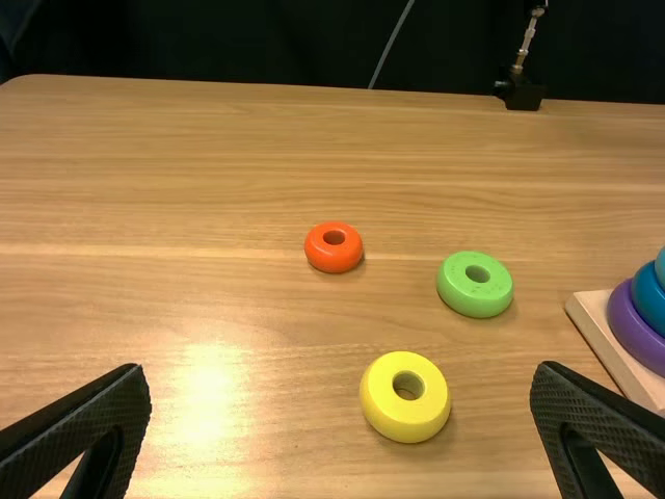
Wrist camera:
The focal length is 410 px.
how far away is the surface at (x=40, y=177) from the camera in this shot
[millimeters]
370
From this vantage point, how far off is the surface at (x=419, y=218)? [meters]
0.358
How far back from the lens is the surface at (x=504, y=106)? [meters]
0.564
